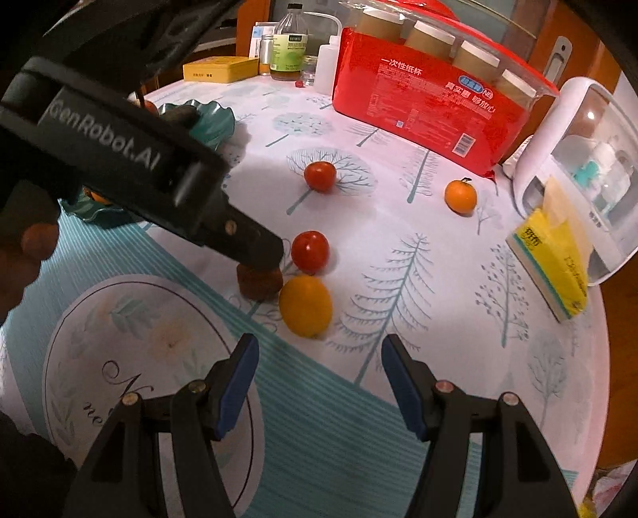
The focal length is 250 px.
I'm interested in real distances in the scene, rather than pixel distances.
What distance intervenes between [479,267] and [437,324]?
0.298 feet

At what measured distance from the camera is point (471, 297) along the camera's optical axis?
0.186 m

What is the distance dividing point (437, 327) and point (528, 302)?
0.146 metres

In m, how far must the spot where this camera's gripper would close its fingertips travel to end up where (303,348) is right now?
0.023

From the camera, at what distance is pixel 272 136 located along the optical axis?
264 mm

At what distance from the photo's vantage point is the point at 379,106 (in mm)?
286

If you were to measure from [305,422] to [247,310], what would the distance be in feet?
0.264

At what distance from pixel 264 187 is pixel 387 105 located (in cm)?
22.8

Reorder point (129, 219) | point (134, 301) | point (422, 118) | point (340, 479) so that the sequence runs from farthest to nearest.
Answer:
1. point (422, 118)
2. point (129, 219)
3. point (134, 301)
4. point (340, 479)

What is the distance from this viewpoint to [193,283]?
156 millimetres

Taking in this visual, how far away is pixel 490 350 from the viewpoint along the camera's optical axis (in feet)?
0.533

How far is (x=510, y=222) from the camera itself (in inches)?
10.33

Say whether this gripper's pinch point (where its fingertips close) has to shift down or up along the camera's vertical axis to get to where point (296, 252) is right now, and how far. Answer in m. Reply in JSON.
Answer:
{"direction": "up", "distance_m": 0.051}

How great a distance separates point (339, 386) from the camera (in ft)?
0.453

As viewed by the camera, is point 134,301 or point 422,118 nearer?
point 134,301

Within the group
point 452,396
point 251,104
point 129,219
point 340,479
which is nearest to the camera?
point 452,396

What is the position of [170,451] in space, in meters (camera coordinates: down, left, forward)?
(0.108, 0.091, 0.098)

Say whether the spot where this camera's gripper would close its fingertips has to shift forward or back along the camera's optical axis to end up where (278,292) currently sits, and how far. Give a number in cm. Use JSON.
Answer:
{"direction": "forward", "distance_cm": 3.3}

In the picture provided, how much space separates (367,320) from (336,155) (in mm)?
193

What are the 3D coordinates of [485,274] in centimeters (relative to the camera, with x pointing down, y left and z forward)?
(0.0, -16.4, 20.2)

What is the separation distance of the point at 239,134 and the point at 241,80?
297mm

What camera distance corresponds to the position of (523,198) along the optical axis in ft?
0.861

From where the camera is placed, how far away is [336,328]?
0.514ft

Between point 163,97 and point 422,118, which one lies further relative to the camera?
point 163,97

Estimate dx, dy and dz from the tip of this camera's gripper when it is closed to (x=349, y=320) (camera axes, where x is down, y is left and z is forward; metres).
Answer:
(-0.005, -0.019, 0.032)

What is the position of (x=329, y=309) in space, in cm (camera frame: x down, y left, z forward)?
(2.0, -0.5, 13.8)

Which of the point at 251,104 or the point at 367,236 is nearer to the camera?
the point at 367,236
